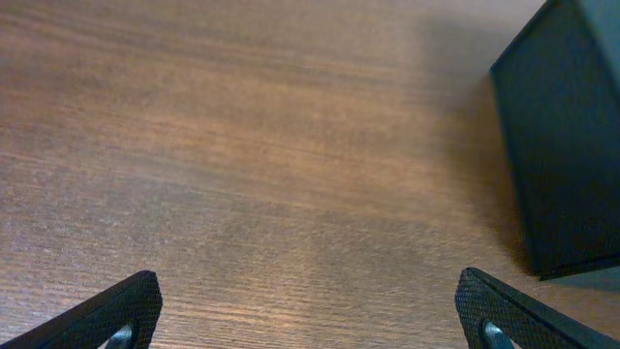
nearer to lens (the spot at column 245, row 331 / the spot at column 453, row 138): The spot at column 245, row 331
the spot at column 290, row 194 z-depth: 20.5cm
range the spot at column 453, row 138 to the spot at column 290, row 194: 13.6cm
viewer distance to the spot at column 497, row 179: 23.0cm
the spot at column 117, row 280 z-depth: 17.0cm
